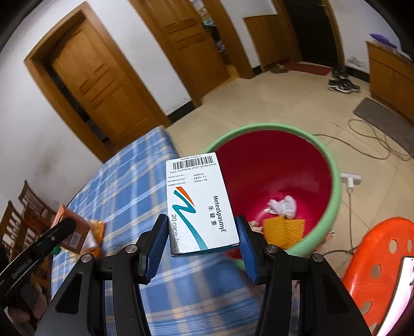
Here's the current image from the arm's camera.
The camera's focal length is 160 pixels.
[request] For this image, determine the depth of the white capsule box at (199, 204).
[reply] 121 mm
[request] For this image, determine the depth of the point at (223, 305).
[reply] 114 mm
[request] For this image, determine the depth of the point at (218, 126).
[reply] 1370 mm
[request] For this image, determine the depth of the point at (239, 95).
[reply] 1608 mm
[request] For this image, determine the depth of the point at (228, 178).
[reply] 344 mm
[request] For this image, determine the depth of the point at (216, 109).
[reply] 1619 mm
